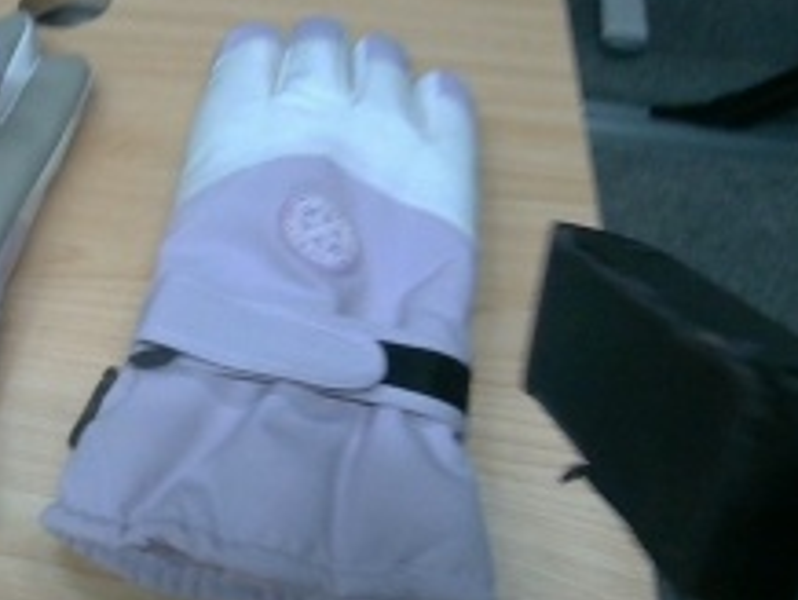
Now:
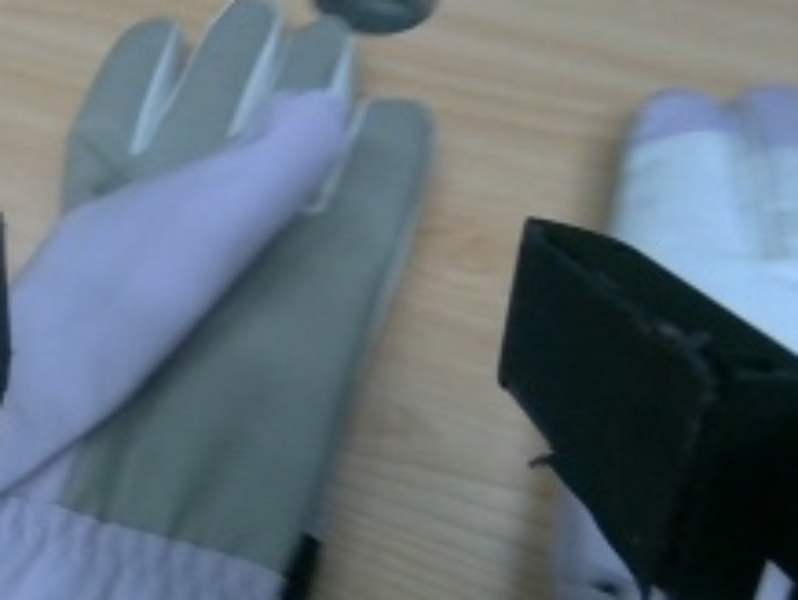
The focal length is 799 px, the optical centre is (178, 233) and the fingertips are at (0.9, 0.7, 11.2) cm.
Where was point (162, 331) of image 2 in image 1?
out of view
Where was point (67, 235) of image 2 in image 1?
out of view
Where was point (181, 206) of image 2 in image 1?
out of view
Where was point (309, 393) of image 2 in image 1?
out of view
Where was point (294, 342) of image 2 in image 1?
out of view
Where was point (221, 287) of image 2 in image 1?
out of view
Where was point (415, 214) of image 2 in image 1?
[73, 122]
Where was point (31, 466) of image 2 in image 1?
out of view
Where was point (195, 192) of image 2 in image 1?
out of view
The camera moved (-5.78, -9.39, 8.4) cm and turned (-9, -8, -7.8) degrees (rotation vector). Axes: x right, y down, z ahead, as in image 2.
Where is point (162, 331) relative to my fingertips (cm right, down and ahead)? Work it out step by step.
Match in image 1: out of view, so can't triangulate
Depth ≈ 19.7 cm
Right of the camera = (x − centre x) × depth ÷ focal length = (162 − 178) × 19.7 ÷ 799 = -0.4 cm
Down from the camera = (y − centre y) × depth ÷ focal length = (331 − 233) × 19.7 ÷ 799 = 2.4 cm
From the fingertips = (right, down, depth) − fingertips = (-0.4, 2.4, 19.7) − (0.9, 0.7, 11.2) = (-1.3, 1.7, 8.5) cm
Would the fingertips close on that exact spot? no
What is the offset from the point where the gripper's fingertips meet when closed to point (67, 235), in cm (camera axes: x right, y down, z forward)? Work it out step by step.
Match in image 1: out of view, so can't triangulate
Depth ≈ 22.2 cm
Right of the camera = (x − centre x) × depth ÷ focal length = (67 − 178) × 22.2 ÷ 799 = -3.1 cm
Down from the camera = (y − centre y) × depth ÷ focal length = (235 − 233) × 22.2 ÷ 799 = 0.1 cm
From the fingertips = (right, down, depth) − fingertips = (-3.1, 0.1, 22.2) − (0.9, 0.7, 11.2) = (-4.0, -0.6, 11.0) cm
Would the fingertips close on that exact spot? no
